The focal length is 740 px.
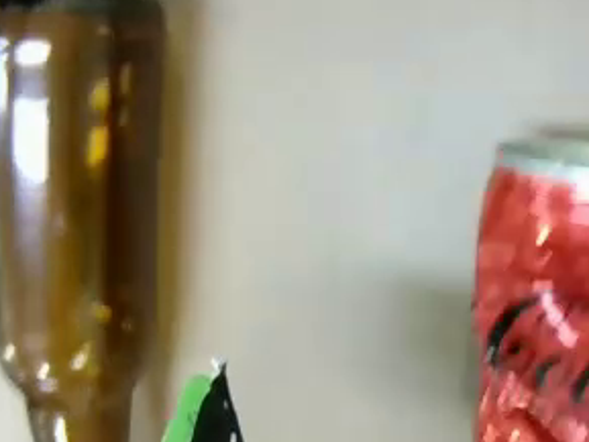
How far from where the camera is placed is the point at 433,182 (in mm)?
199

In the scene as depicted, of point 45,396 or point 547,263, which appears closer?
point 547,263

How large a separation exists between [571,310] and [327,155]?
91 millimetres

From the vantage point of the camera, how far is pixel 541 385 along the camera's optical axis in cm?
14.9

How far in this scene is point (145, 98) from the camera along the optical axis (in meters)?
0.227

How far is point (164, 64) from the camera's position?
0.234 metres

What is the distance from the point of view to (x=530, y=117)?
0.183 meters

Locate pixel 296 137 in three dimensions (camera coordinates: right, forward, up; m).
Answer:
(0.000, 0.218, 0.025)

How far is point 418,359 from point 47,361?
116mm

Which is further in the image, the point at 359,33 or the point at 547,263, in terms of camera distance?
the point at 359,33

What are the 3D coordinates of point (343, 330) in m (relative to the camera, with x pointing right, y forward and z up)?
(0.014, 0.217, -0.033)

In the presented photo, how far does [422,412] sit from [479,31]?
0.109 metres

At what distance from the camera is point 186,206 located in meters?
0.244

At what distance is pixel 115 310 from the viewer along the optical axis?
0.230 metres

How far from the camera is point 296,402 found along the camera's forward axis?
0.229 m

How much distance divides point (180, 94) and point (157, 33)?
0.023 meters

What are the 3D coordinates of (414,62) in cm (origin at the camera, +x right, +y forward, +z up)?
(3.2, 19.7, 4.3)

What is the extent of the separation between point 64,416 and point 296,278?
0.091m

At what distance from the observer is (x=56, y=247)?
218 millimetres

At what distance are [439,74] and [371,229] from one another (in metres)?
0.047
